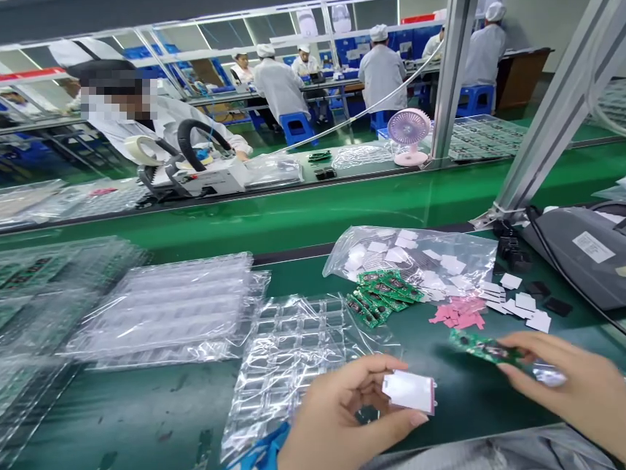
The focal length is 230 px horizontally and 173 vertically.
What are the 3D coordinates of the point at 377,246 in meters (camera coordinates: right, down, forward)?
(0.122, 0.030, 0.423)

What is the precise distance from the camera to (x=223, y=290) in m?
0.417

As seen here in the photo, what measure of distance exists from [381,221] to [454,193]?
11.86 inches

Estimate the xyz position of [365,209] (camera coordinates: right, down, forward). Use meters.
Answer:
(0.202, -0.128, 0.861)

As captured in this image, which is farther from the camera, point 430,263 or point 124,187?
point 124,187

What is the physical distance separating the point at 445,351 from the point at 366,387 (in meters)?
0.171

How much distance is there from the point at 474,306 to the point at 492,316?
0.031 m

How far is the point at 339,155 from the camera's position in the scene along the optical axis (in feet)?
2.963

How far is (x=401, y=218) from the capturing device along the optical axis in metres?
0.894

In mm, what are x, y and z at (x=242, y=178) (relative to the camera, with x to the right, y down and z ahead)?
(-218, -247, 826)

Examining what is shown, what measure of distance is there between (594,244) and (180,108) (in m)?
1.522

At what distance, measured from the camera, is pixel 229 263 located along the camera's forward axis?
1.528 ft

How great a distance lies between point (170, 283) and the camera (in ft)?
1.510

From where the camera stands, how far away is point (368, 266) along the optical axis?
0.399 metres

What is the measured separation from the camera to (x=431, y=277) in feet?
1.182

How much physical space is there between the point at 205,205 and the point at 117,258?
330mm

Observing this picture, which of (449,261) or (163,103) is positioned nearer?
(449,261)

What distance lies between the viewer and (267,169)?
0.905 m

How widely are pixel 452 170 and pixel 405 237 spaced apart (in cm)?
44.6

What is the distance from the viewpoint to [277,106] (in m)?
2.979
